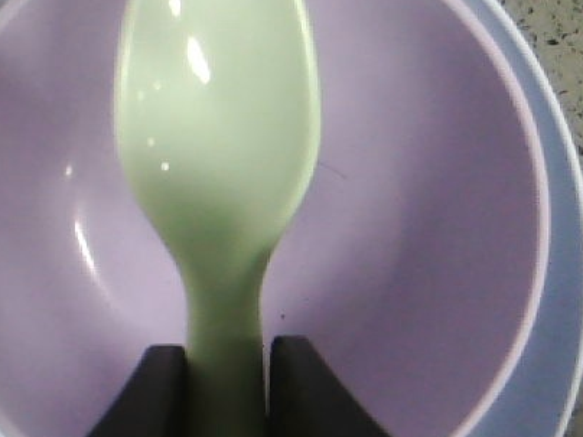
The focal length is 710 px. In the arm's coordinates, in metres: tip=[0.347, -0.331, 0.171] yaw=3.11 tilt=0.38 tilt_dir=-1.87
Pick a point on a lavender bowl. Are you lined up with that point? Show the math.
Lavender bowl: at (407, 267)
Going straight down, the gripper lands at: (227, 384)
Gap right in the image ≈ 0.059 m
Gap up in the image ≈ 0.013 m
Image right, in the arm's axes = (cos(yaw), sin(yaw)) = (cos(3.11), sin(3.11)) = (-1.000, 0.032)
Image up, in the arm's axes = (-sin(yaw), cos(yaw)) = (-0.032, -1.000)
Move = gap right × image right + gap up × image up = 0.059 × (-1.000, 0.032) + 0.013 × (-0.032, -1.000) = (-0.059, -0.011) m
New position = tip + move = (0.347, -0.331) + (-0.059, -0.011) = (0.288, -0.342) m
Length of the move = √((-0.059)² + (-0.011)²) = 0.060 m
Lined up (within 0.02 m)? 0.060 ≥ 0.02, so no
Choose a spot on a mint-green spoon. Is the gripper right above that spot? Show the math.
Mint-green spoon: at (215, 87)
Going straight down, the gripper lands at: (227, 384)
Gap right in the image ≈ -0.003 m
Gap up in the image ≈ 0.051 m
Image right, in the arm's axes = (cos(yaw), sin(yaw)) = (cos(3.11), sin(3.11)) = (-1.000, 0.032)
Image up, in the arm's axes = (-sin(yaw), cos(yaw)) = (-0.032, -1.000)
Move = gap right × image right + gap up × image up = -0.003 × (-1.000, 0.032) + 0.051 × (-0.032, -1.000) = (0.001, -0.051) m
New position = tip + move = (0.347, -0.331) + (0.001, -0.051) = (0.348, -0.382) m
Length of the move = √(0.001² + (-0.051)²) = 0.051 m
Lined up (within 0.02 m)? 0.051 ≥ 0.02, so no
